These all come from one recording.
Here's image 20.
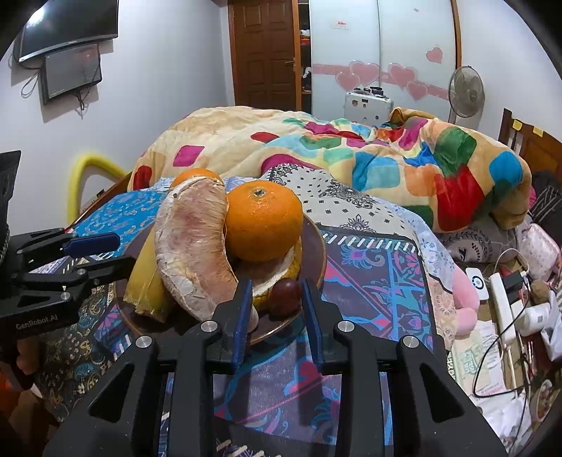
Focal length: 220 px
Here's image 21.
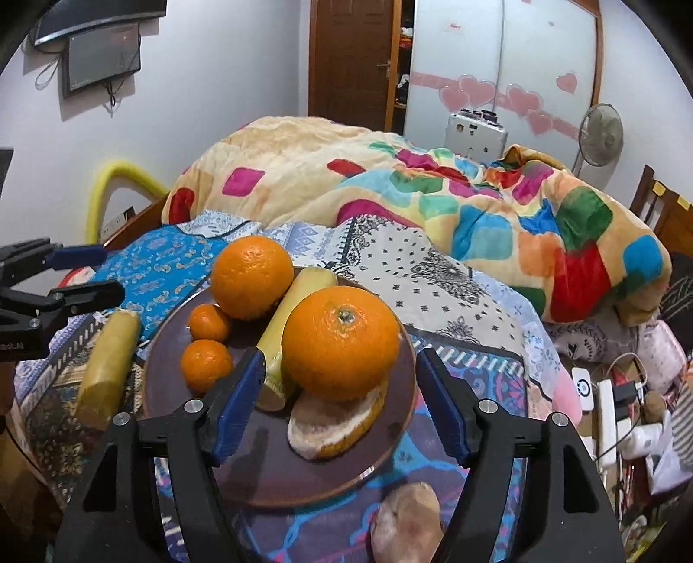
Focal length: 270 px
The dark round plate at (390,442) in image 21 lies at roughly one hundred thirty-one millimetres from the camera.
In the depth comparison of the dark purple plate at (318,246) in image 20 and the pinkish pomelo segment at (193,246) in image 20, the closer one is the pinkish pomelo segment.
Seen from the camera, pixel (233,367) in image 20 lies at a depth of sixty-three millimetres.
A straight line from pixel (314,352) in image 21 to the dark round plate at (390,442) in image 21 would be seventy millimetres long.
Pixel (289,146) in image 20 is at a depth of four hundred seventy-eight millimetres.
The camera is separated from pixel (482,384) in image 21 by one hundred seventy-six millimetres.
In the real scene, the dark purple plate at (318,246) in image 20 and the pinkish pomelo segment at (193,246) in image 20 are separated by one hundred four millimetres, point to point.
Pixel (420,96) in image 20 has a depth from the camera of one thousand three hundred sixteen millimetres.
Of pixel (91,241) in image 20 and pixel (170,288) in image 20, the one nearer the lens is pixel (170,288) in image 20.
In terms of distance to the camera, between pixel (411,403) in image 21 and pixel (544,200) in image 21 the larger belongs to pixel (544,200) in image 21.
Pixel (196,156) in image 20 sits five hundred forty-three millimetres from the camera.
